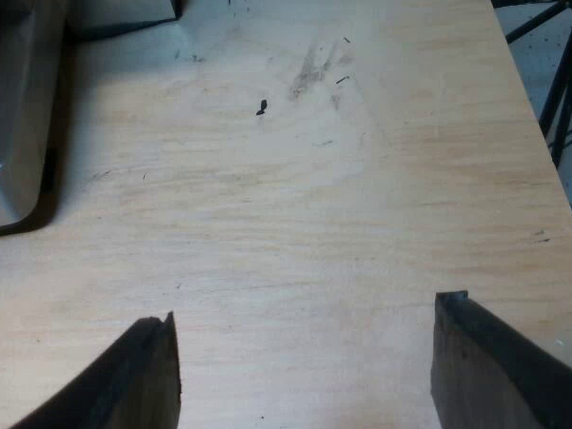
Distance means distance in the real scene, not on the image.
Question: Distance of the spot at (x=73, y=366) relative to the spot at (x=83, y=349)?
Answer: ~0.9 centimeters

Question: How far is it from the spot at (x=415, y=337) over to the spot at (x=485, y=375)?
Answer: ~19.8 centimeters

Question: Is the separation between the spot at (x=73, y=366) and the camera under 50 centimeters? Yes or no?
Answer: Yes

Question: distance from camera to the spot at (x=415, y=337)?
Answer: ~28.4 centimeters

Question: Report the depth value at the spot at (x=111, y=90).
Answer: ~40.0 centimeters

